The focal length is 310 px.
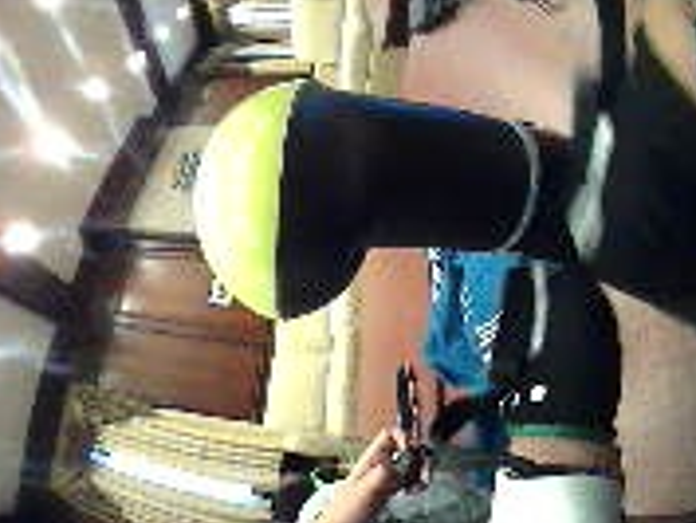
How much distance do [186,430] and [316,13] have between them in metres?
4.112

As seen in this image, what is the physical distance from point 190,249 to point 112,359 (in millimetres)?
1879

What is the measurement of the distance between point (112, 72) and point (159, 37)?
140.1 centimetres

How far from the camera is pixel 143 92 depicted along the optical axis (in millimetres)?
4203

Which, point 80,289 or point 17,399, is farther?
point 80,289

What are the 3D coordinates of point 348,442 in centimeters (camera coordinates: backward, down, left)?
(-135.1, 86.4, -3.9)

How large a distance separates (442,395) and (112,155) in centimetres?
542.8

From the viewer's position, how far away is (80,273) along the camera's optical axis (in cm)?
343.2

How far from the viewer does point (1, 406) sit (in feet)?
6.075

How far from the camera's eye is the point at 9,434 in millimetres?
1879

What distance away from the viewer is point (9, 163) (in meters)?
1.969

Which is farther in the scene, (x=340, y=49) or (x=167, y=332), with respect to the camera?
(x=167, y=332)

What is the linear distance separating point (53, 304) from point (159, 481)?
9.191 feet

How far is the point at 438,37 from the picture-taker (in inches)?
18.14

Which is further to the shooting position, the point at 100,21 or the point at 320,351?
the point at 100,21

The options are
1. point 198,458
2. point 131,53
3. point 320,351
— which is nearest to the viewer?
point 320,351

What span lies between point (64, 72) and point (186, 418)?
486.5cm

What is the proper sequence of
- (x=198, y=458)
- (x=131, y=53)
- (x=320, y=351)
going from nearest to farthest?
(x=320, y=351) → (x=198, y=458) → (x=131, y=53)

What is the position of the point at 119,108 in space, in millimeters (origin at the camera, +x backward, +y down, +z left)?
(-3699, -2609, 3574)

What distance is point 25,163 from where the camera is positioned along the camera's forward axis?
7.223ft

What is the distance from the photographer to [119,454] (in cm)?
251.8

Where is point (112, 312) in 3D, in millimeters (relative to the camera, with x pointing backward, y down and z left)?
(-3316, 739, 3176)

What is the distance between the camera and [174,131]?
4.574 m
